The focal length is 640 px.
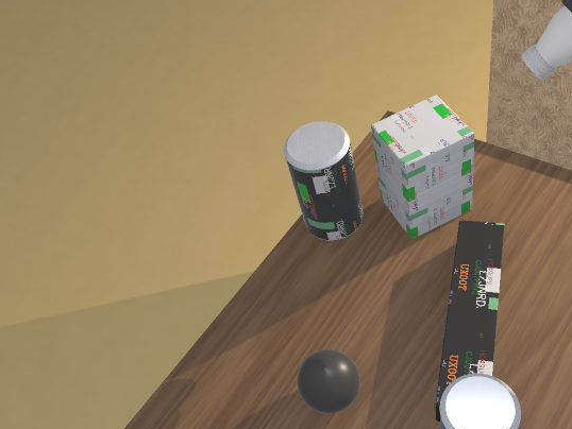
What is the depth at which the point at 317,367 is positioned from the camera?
0.55 m

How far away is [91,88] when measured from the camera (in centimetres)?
206.2

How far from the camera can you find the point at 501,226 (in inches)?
24.49

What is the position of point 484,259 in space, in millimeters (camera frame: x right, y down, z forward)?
(189, 43, 603)

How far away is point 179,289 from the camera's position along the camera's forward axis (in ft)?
4.88

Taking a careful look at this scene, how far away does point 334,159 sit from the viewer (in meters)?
0.61

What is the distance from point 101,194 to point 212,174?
30.9 cm

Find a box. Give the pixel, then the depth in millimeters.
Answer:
(472, 304), 576 millimeters

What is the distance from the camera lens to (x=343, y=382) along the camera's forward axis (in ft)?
1.78

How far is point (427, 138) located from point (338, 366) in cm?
23.2

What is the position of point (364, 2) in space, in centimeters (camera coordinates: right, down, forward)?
(24.9, -67.1, 205.1)

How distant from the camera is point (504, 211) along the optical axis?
0.68m

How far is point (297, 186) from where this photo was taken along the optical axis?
2.131 ft
